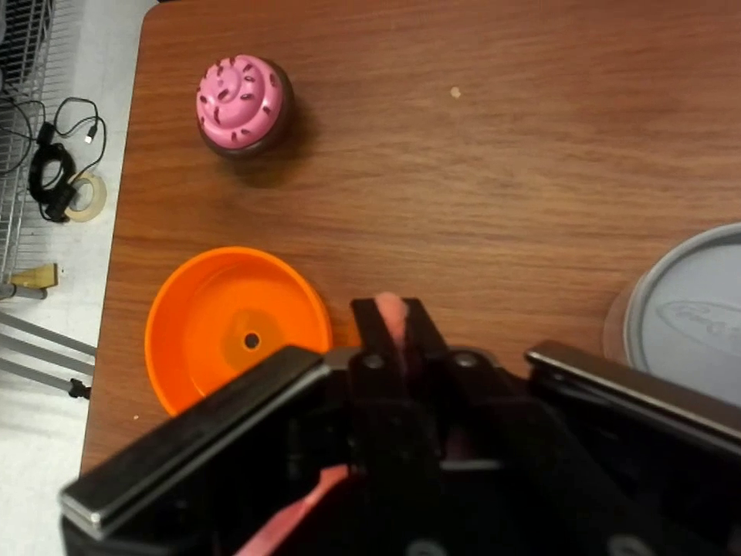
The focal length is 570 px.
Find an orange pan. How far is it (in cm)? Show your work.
Pixel: (219, 309)
Edge pixels: (144, 352), (309, 283)
Size in the image = √((309 − 144)² + (352 − 283)²) = 179 px
Real size ≈ 8.5 cm
Depth = focal length × real size ÷ size in the image = 570 × 8.5 ÷ 179 = 27.1 cm
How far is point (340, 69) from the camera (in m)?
0.289
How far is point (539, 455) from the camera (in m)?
0.090
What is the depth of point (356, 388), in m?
0.118
